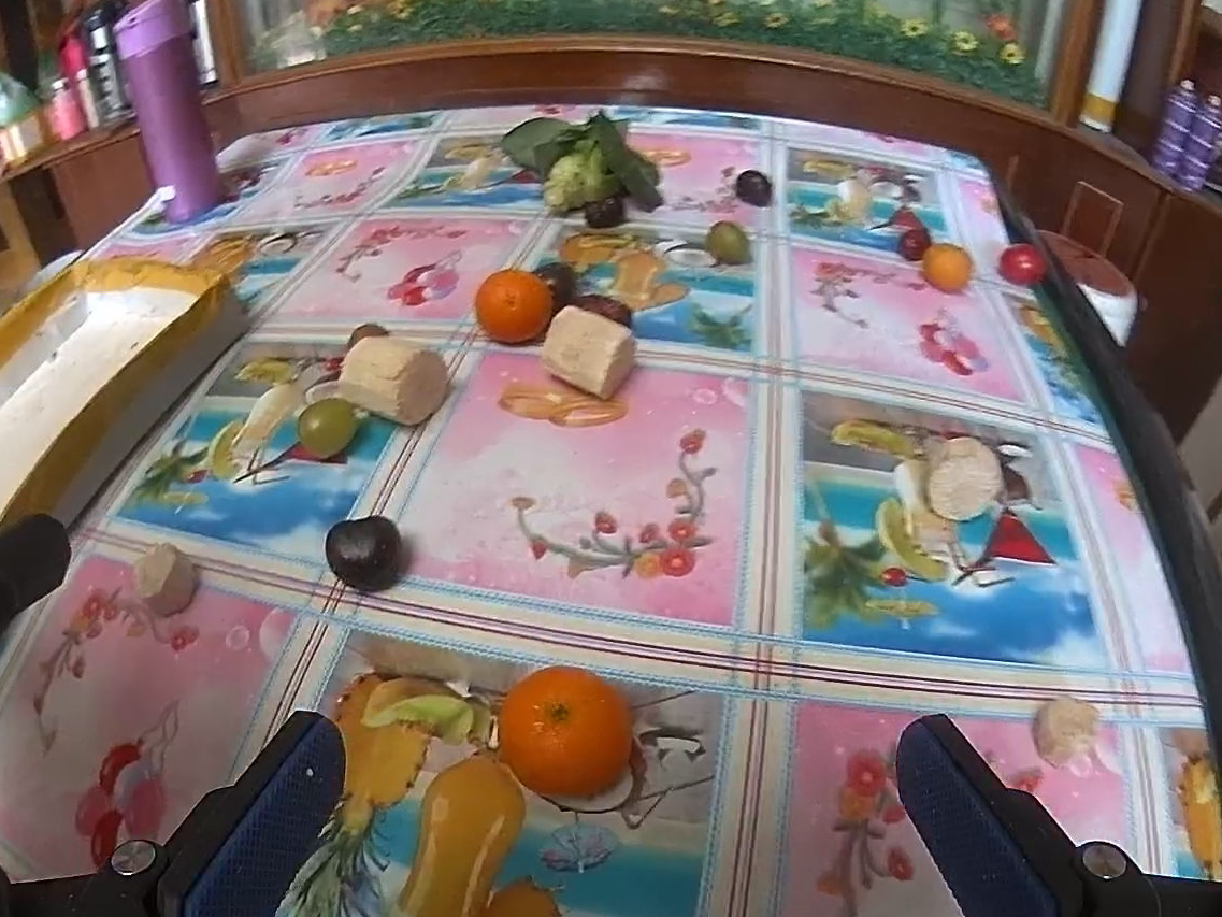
I want a half-size crop that excludes the green fruit @ <327, 428>. Which half do I discard, right or left?
a) left
b) right
Answer: a
If the leafy custard apple should be pushed away from the green fruit @ <327, 428>, do the fingers go on its right or left side in the camera image?
a) left
b) right
Answer: a
If the camera moved only as far as the leafy custard apple is away, would it still fall short of the green fruit @ <327, 428>?
a) yes
b) no
Answer: b
